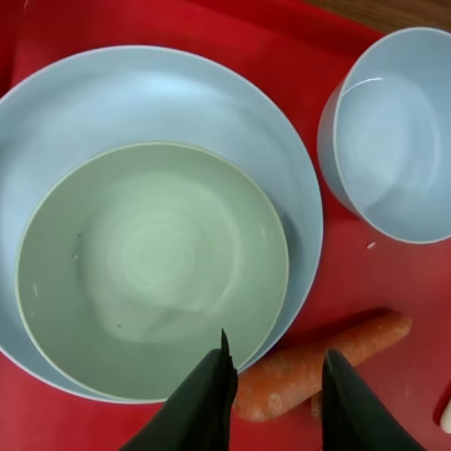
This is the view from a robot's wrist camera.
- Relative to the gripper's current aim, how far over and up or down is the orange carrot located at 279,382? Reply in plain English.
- The end effector points straight at the orange carrot located at 279,382 after shifting 0.001 m to the right and 0.107 m down.
